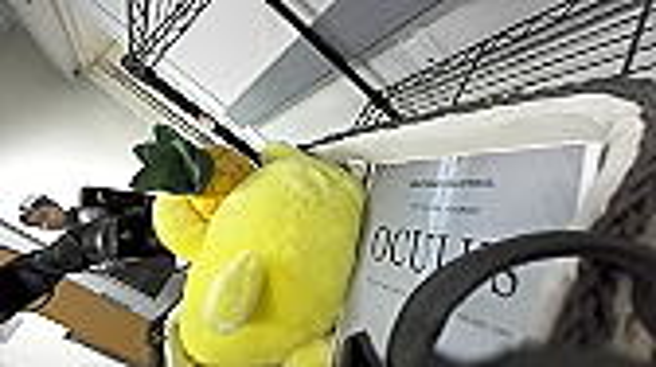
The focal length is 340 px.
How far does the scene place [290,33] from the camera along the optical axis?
0.661 meters

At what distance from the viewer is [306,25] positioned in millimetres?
615

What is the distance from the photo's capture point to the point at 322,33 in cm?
59.1

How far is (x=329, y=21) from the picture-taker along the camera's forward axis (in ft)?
1.838
